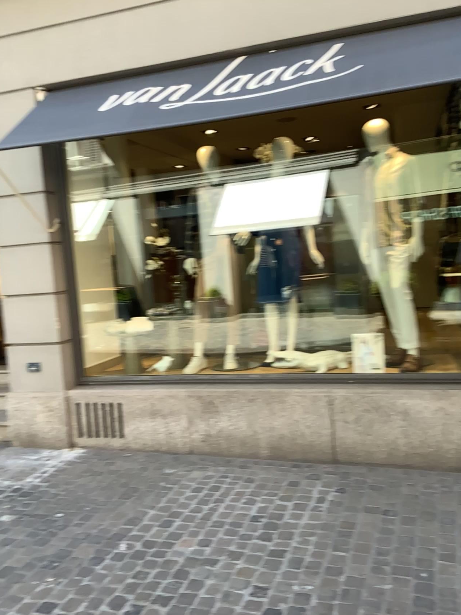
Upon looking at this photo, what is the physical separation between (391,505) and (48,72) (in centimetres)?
394

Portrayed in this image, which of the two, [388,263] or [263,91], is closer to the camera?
[263,91]

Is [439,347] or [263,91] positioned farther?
[439,347]

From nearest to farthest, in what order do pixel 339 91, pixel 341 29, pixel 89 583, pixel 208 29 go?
1. pixel 89 583
2. pixel 339 91
3. pixel 341 29
4. pixel 208 29

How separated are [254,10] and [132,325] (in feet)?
8.55

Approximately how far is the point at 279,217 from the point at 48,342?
2.14 meters

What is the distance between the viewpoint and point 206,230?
4.94 m

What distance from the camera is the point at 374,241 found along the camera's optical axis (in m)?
4.40

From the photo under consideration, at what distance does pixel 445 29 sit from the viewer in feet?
11.5

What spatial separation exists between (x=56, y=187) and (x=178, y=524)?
9.14 feet

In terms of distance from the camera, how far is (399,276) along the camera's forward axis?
4360 millimetres

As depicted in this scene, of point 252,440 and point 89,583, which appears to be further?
point 252,440

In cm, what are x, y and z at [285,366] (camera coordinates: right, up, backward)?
(42, -46, -453)

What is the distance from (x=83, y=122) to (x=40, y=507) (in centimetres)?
253

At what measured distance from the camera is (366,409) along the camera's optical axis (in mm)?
4042

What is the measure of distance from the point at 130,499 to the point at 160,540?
1.92ft

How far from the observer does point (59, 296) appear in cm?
476

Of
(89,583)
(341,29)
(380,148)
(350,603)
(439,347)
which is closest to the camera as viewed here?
(350,603)

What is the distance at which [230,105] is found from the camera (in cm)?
358

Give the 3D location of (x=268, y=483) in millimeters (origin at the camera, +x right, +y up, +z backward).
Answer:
(250, -1147, -3828)

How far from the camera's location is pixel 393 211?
4.37m

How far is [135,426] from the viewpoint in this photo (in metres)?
4.61

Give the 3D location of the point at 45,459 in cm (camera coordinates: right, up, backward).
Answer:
(-142, -116, -452)
